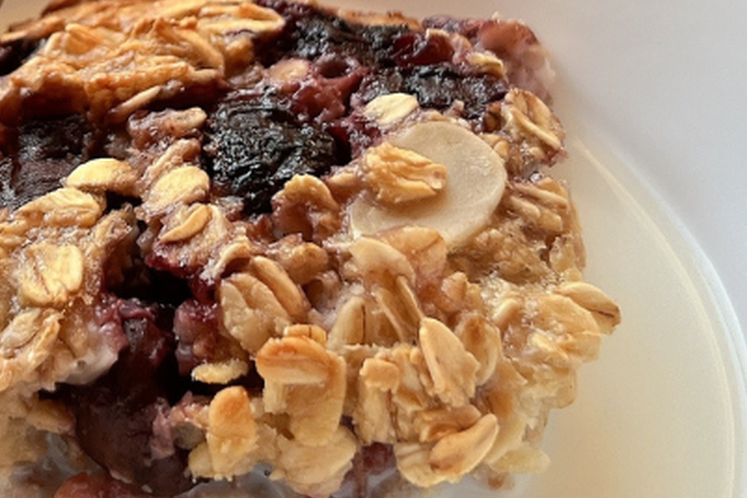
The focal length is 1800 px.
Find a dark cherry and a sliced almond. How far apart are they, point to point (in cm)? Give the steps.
Dark cherry: pixel (133, 403), depth ≈ 19.4 cm
Sliced almond: pixel (459, 191), depth ≈ 20.3 cm
Difference in the image plane ≈ 4.3 cm
Depth difference = 20.3 - 19.4 = 0.9 cm
Total distance = sqrt(difference in the image plane^2 + depth difference^2) = sqrt(4.3^2 + 0.9^2) = 4.4 cm
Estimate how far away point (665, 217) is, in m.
0.225
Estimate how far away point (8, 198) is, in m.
0.208
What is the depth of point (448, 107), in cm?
21.4
